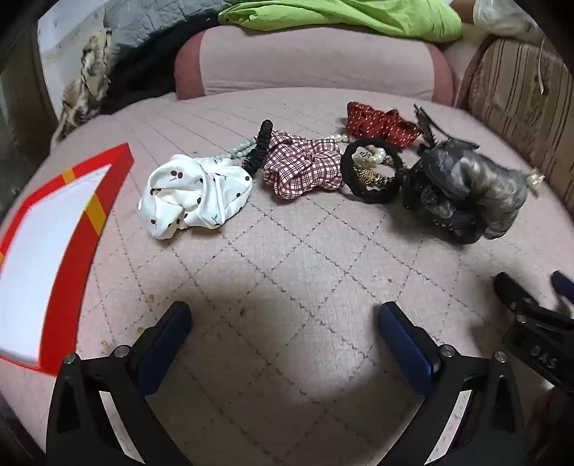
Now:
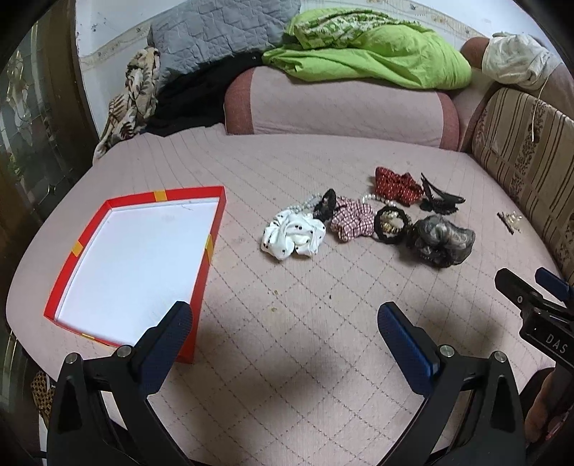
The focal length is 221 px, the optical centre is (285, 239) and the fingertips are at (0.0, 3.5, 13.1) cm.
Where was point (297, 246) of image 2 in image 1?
[187, 211]
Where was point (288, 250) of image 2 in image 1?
[162, 220]
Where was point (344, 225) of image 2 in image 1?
[280, 168]
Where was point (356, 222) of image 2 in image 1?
[305, 162]
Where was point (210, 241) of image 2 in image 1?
[87, 219]
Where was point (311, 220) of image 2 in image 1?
[220, 166]
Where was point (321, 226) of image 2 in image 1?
[241, 176]
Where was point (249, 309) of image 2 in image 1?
[111, 327]
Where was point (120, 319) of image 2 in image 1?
[19, 335]
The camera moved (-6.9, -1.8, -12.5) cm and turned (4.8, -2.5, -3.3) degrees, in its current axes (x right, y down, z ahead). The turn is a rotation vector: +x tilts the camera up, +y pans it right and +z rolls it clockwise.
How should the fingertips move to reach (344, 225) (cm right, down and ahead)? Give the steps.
In image 1: (280, 168)
Lens distortion: small
Without the rotation = (280, 168) rotated by (-4.8, 2.5, 3.3) degrees = (293, 188)
Shift in x = 293 − 344 = -51 px
Pixels from centre = 293 − 285 = 8 px
Depth = (focal length × move right − pixels from centre × move ahead) / shift = (221 × (-6.9) − 8 × (-12.5)) / (-51) = (-1524.9 − (-100)) / (-51) = -1424.9 / (-51) = 27.9 cm
Right of the camera ≈ 7.6 cm
Down from the camera ≈ -1.9 cm
From the fingertips = (right, down, depth) − fingertips = (7.6, -1.9, 27.9) − (0.0, 3.5, 13.1) = (7.6, -5.4, 14.8) cm
If I closed now, would that point be between the fingertips? no
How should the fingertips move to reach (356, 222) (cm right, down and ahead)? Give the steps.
In image 1: (305, 162)
Lens distortion: small
Without the rotation = (305, 162) rotated by (-4.8, 2.5, 3.3) degrees = (318, 183)
Shift in y = 183 − 222 = -39 px
Pixels from centre = 183 − 239 = -56 px
Depth = (focal length × move down − pixels from centre × move ahead) / shift = (221 × (-1.8) − (-56) × (-12.5)) / (-39) = (-397.8 − 700) / (-39) = -1097.8 / (-39) = 28.1 cm
Right of the camera ≈ 9.4 cm
Down from the camera ≈ -2.3 cm
From the fingertips = (right, down, depth) − fingertips = (9.4, -2.3, 28.1) − (0.0, 3.5, 13.1) = (9.4, -5.8, 15.0) cm
If I closed now, would that point be between the fingertips? no
